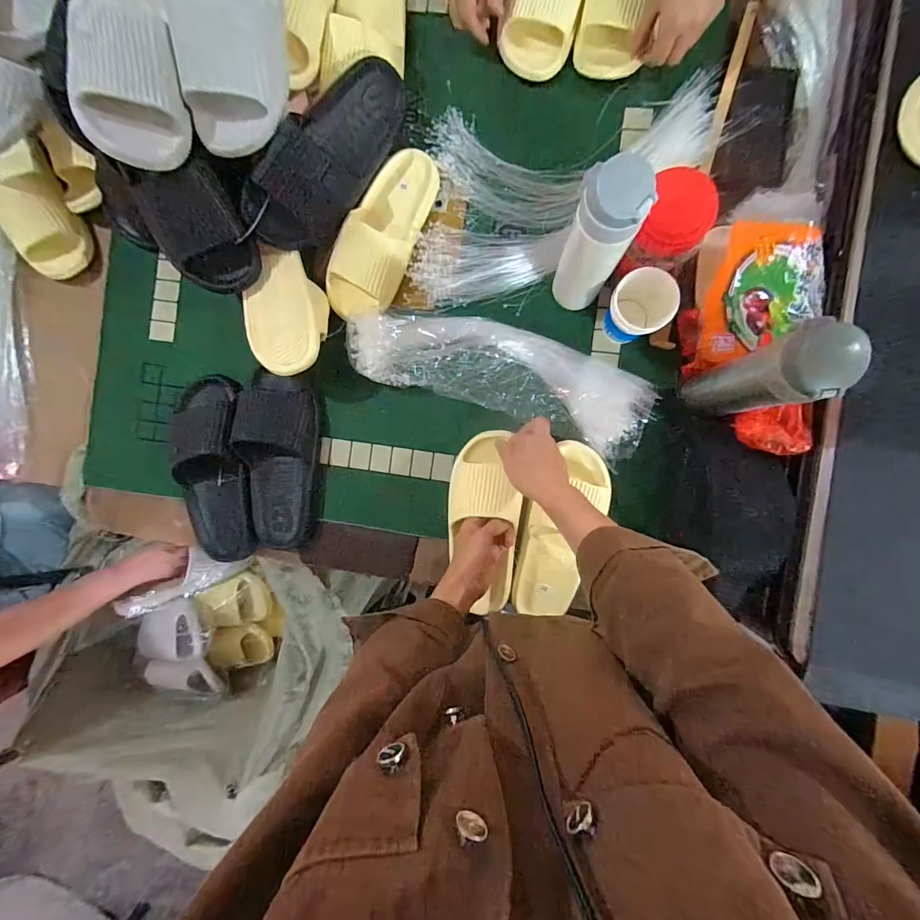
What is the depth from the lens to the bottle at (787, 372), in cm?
44.6
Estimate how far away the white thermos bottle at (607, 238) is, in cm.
46.1
